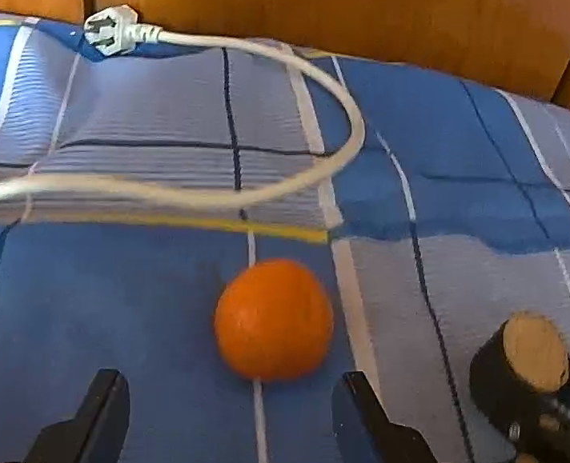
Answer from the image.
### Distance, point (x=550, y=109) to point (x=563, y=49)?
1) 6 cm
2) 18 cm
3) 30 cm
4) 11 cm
1)

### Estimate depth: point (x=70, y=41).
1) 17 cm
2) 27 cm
2)

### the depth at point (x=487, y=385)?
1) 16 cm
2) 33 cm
1)

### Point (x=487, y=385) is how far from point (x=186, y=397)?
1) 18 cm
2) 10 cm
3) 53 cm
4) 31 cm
2)

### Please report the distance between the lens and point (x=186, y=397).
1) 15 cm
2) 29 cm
1)

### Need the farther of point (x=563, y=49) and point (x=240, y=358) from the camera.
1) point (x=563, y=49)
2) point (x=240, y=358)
1)

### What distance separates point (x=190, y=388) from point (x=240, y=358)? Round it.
2 cm

